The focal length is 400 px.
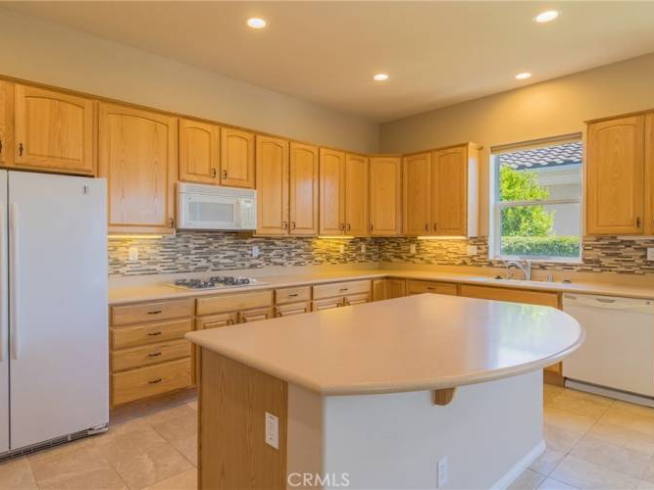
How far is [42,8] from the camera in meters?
2.59

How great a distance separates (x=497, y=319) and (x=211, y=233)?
8.77ft

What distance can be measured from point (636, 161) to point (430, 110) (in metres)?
2.22

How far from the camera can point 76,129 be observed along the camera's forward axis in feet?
8.50

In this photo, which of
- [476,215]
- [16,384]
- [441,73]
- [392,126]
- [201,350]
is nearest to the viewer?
[201,350]

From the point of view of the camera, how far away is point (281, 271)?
14.2ft

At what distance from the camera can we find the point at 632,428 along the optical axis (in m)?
2.70

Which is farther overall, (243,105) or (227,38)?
(243,105)

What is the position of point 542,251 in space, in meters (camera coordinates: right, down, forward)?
(2.19, 0.07, 4.12)

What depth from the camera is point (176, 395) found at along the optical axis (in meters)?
3.04

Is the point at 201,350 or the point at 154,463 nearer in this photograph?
the point at 201,350

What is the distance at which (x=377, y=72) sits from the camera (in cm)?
370

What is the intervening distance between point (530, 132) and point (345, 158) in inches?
75.5

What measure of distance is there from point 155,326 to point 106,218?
831 mm

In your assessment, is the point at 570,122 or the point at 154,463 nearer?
the point at 154,463

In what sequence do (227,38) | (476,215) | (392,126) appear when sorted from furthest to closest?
(392,126) > (476,215) > (227,38)

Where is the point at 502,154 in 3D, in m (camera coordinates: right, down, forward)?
(1.90, -0.99, 4.38)

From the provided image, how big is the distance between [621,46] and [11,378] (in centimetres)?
487

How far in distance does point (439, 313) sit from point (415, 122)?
11.3 feet

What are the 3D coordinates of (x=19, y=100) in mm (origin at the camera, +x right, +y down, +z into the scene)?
(-1885, -885, 2348)

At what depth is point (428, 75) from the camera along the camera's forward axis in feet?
12.4

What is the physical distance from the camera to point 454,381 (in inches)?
46.1

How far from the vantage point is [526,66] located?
141 inches
